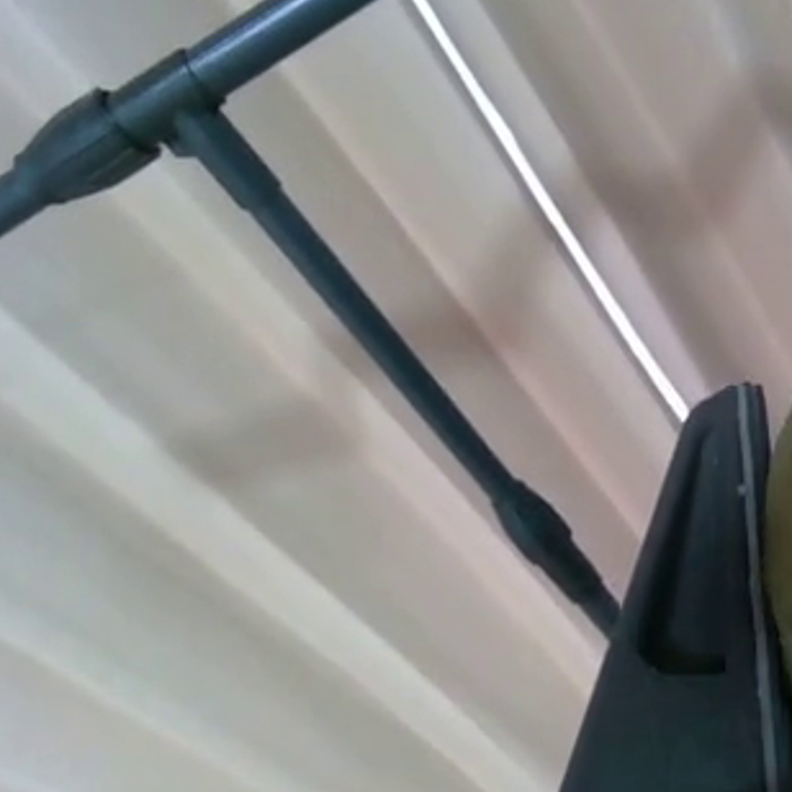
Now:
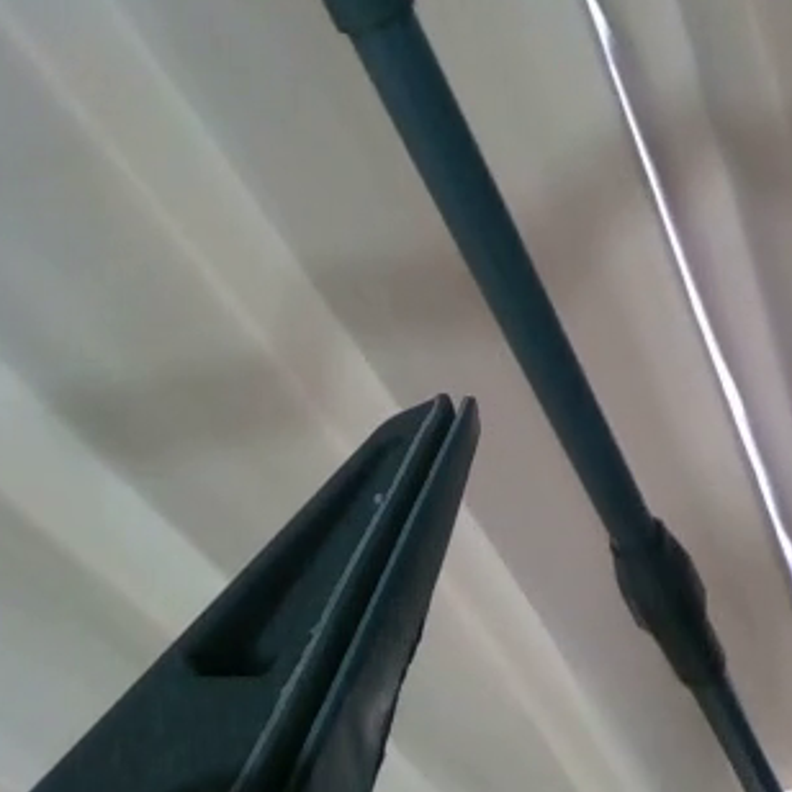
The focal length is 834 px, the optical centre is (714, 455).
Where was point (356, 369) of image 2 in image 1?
[369, 401]
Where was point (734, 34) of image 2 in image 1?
[601, 121]
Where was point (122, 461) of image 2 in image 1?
[218, 484]
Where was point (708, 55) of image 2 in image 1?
[585, 139]
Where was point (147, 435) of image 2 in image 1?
[232, 464]
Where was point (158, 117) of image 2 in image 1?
[208, 243]
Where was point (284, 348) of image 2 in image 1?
[315, 392]
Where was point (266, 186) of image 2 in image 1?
[286, 279]
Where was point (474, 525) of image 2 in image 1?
[480, 514]
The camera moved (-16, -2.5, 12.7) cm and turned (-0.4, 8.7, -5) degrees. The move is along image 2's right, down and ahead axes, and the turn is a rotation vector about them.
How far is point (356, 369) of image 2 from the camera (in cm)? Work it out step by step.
In image 1: (369, 401)
Lens distortion: small
Without the rotation = (369, 401) rotated by (0.4, -8.7, 5) degrees = (216, 353)
Shift in x = 216 - 356 = -140 px
Pixels from centre = 216 - 714 = -498 px
Depth = (focal length · move right - pixels from centre · move ahead) / shift = (834 · (-16) - (-498) · 12.7) / (-140) = (-13344 - (-6324.6)) / (-140) = -7019.4 / (-140) = 50.1 cm
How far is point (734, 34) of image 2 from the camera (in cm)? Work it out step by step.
In image 1: (601, 121)
Lens distortion: small
Without the rotation = (601, 121) rotated by (0.4, -8.7, 5) degrees = (499, 89)
Shift in x = 499 - 734 = -235 px
Pixels from centre = 499 - 714 = -215 px
Depth = (focal length · move right - pixels from centre · move ahead) / shift = (834 · (-16) - (-215) · 12.7) / (-235) = (-13344 - (-2730.5)) / (-235) = -10613.5 / (-235) = 45.2 cm
